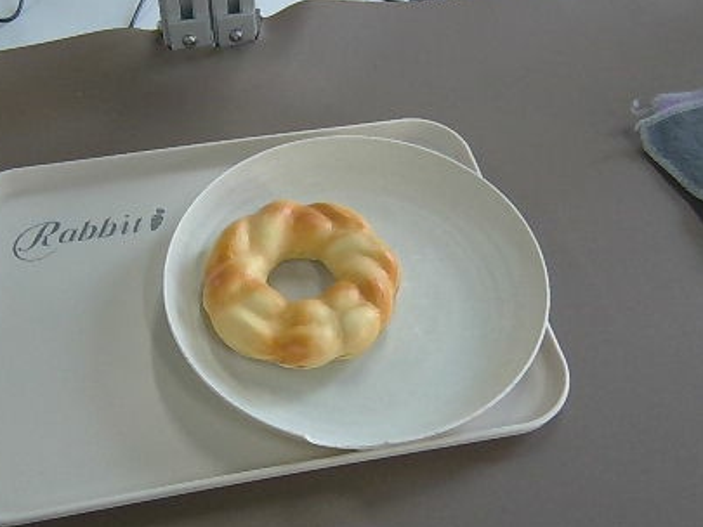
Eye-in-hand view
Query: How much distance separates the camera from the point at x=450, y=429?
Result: 15.6 inches, roughly.
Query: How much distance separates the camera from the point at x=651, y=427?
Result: 16.1 inches, roughly.
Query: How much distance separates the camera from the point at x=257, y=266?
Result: 16.7 inches, roughly.
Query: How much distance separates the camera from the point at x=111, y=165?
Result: 19.3 inches, roughly.
